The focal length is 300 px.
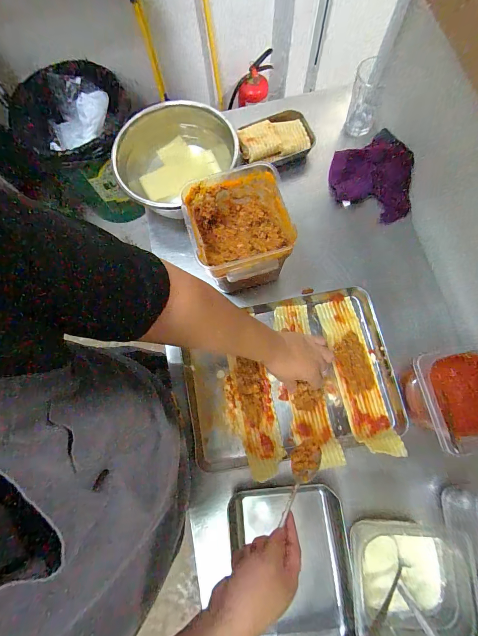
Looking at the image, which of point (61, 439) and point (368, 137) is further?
point (368, 137)

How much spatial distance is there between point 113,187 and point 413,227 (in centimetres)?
115.9

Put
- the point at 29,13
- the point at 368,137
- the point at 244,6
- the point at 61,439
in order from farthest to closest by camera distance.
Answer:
the point at 244,6 → the point at 29,13 → the point at 368,137 → the point at 61,439

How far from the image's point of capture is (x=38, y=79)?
1.113m

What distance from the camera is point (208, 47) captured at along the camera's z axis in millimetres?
1299

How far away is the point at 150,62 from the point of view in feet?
3.940

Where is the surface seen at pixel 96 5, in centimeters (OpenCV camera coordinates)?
(-48.7, -107.3, 103.3)

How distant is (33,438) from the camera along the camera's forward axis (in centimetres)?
19.4

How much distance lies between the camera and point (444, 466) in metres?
0.547

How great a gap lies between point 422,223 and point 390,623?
0.717 metres

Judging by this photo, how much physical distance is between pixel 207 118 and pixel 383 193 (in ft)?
1.402

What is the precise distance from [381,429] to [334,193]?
526 mm

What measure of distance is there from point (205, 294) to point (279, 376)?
0.236 metres

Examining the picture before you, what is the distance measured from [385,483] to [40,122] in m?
1.619

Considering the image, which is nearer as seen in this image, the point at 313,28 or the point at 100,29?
the point at 100,29

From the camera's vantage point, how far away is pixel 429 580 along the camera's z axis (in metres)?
0.481

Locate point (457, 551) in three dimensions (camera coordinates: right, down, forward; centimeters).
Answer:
(34.1, 36.7, 47.2)

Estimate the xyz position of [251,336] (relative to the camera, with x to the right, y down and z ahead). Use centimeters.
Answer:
(1.9, 2.8, 45.5)

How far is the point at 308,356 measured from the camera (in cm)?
51.2

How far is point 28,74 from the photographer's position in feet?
3.622

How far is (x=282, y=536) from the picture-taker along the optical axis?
39.9cm

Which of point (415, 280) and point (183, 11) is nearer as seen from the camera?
point (415, 280)

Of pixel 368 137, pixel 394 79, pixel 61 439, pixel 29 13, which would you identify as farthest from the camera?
pixel 29 13
